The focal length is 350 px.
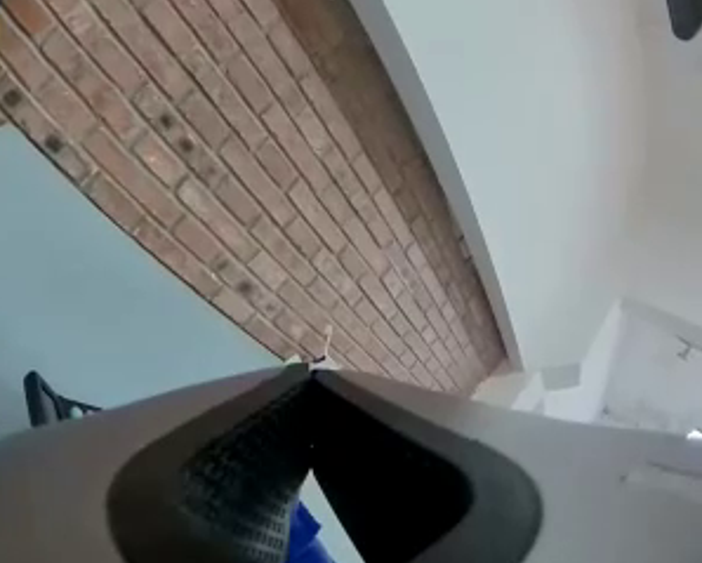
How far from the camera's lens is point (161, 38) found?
0.476 m

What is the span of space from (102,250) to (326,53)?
604 mm

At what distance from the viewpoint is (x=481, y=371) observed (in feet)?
6.163

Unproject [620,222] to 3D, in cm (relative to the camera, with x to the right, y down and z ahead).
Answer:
(165.0, -28.2, 192.3)

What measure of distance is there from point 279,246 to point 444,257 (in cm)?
63.6

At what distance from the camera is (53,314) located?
269 mm

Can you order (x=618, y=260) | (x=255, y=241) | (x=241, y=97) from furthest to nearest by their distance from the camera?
(x=618, y=260) > (x=255, y=241) > (x=241, y=97)

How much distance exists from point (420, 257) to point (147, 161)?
0.853 metres

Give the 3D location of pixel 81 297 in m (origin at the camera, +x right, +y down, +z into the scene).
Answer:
(-0.293, 0.031, 0.333)

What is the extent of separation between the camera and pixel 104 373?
0.292 meters

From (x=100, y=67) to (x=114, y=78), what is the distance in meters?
0.033

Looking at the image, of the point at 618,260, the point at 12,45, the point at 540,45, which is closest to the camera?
the point at 12,45

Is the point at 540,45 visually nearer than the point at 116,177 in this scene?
No

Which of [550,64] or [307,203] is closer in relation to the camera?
[307,203]

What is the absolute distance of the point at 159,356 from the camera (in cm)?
41.2

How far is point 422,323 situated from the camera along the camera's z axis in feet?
4.368

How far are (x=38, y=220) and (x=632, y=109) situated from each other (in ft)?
7.756

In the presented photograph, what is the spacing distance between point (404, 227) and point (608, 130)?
1.186 m

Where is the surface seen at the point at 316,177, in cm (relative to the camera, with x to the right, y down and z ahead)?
(-7.8, -24.1, 80.1)

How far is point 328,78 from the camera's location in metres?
0.701

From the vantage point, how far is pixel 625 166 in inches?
65.50

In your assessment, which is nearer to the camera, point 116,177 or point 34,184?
point 34,184

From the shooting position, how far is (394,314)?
120.5 cm
